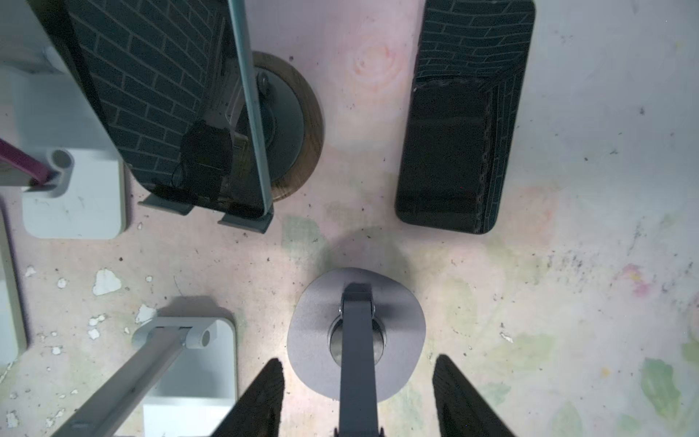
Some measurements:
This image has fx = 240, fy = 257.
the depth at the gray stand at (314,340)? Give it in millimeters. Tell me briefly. Depth: 159 mm.
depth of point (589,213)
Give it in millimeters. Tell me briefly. About 180 mm from the camera.
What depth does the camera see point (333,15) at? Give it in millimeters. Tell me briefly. Depth: 168 mm.
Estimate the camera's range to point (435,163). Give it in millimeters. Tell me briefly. Its depth is about 170 mm.
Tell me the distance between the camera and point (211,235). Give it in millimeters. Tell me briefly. It's 178 mm away.
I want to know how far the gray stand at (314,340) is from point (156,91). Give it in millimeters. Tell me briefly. Best guess: 143 mm.
